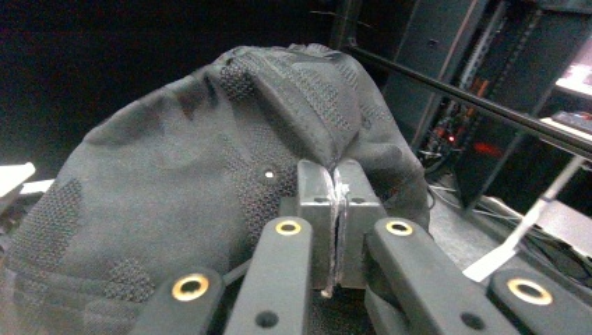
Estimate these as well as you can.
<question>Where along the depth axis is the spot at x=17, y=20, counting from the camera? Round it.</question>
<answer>79 centimetres</answer>
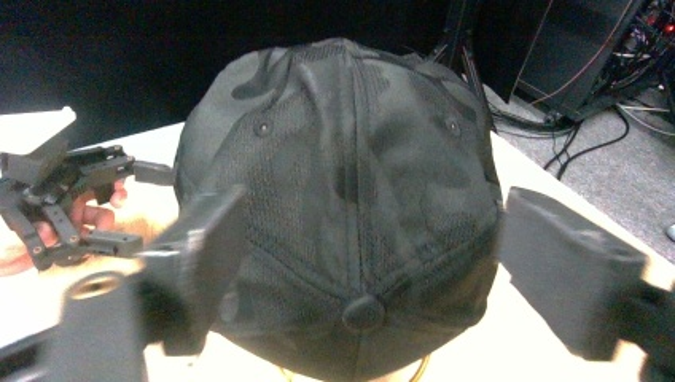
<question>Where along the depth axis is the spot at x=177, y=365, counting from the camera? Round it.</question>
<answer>30 centimetres</answer>
